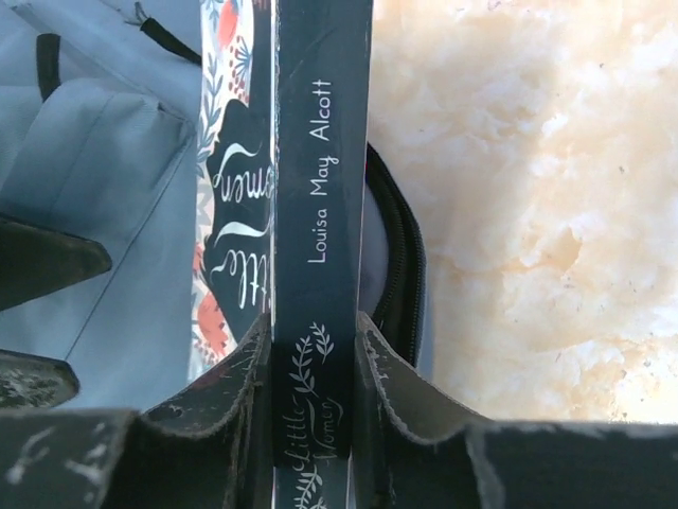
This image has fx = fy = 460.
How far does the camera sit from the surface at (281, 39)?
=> Approx. 10.1 cm.
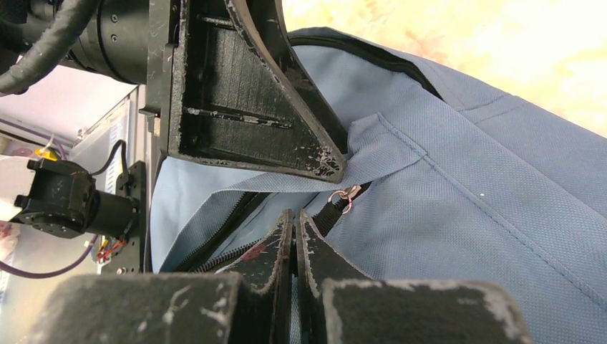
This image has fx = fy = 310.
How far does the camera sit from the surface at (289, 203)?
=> Approx. 21.5 cm.
